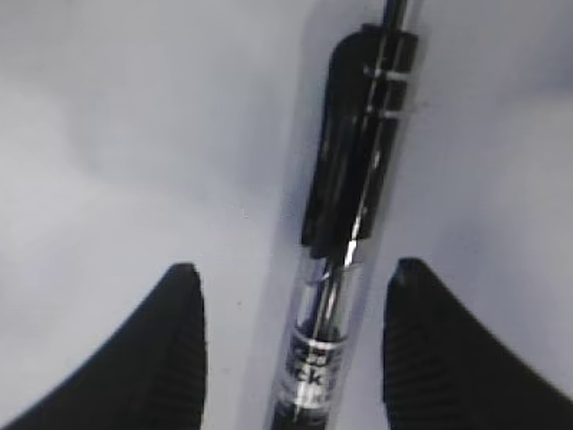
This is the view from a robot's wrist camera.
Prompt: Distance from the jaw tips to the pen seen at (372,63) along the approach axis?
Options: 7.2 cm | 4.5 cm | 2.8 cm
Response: 2.8 cm

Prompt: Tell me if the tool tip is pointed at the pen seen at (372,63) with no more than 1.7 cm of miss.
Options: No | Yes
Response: No

